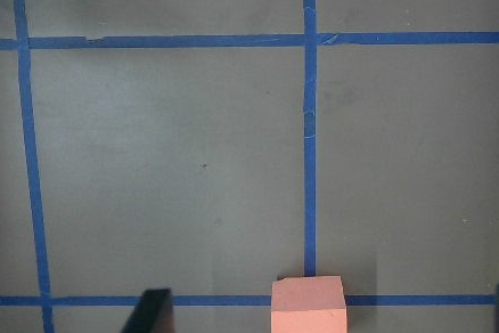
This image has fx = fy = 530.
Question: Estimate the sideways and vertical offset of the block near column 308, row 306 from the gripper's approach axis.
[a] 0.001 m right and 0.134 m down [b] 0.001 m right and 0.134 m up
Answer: a

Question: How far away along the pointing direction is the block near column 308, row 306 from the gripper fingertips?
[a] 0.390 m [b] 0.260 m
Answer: b

